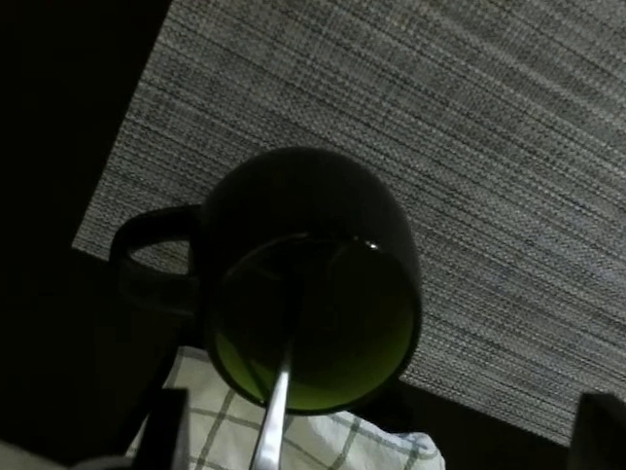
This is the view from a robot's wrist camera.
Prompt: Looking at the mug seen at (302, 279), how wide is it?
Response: About 9.7 centimeters.

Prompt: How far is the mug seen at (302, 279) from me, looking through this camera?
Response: About 28.4 centimeters.

